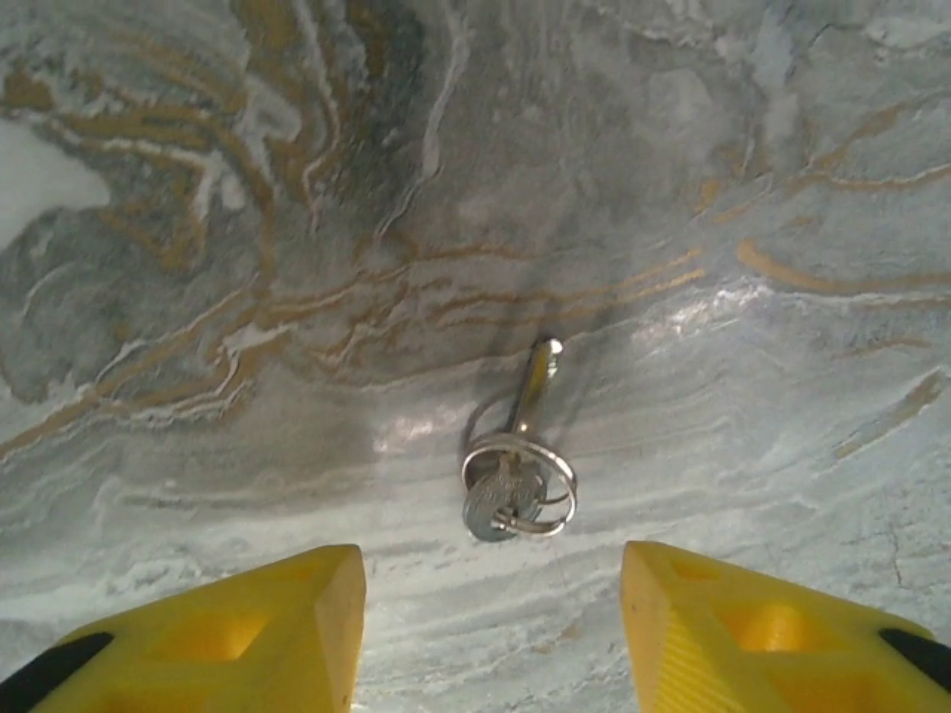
the key near x=513, y=473 distance from fingertips = 1.8 centimeters
